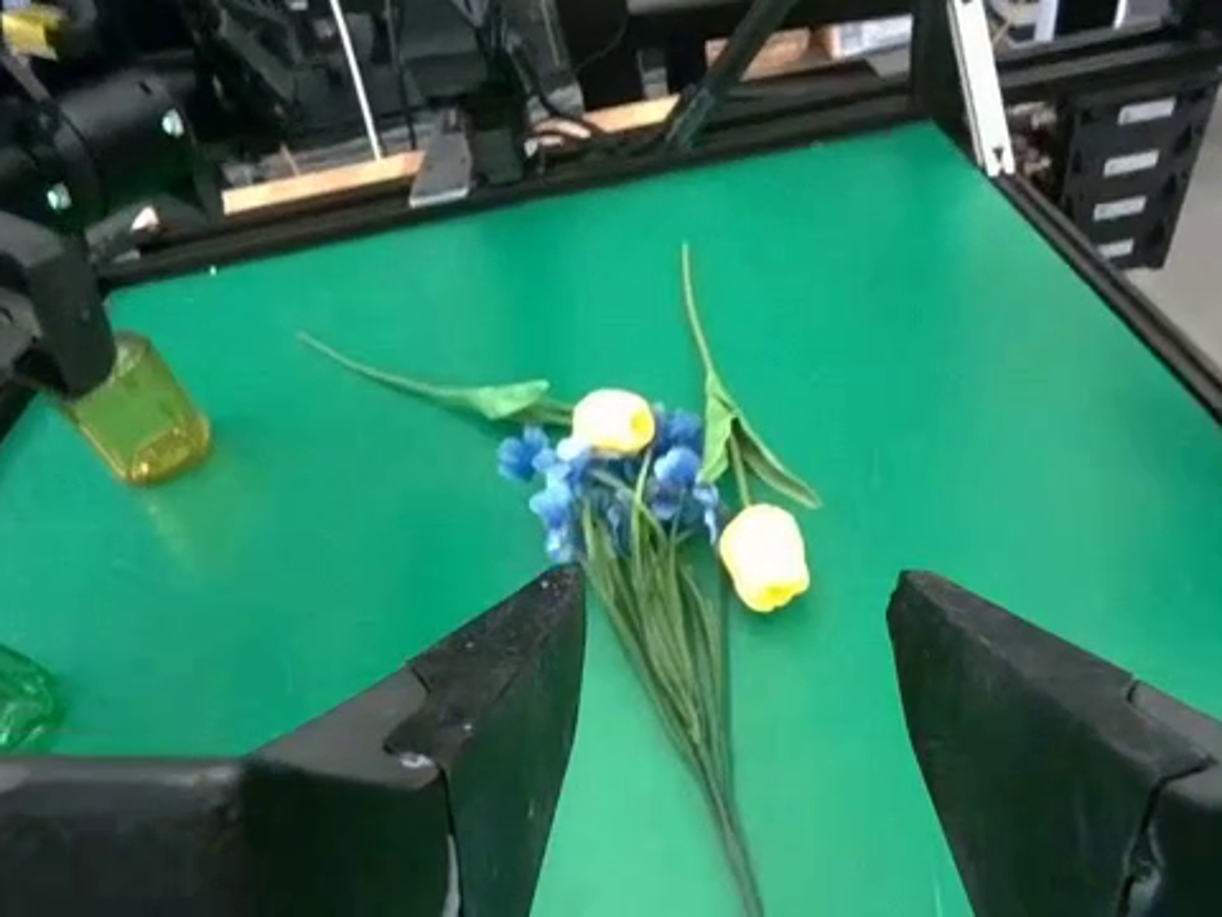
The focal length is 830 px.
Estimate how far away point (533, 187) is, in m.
0.704
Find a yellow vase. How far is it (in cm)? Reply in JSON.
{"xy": [131, 419], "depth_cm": 49.0}
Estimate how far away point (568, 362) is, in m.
0.534
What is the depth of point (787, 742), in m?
0.329
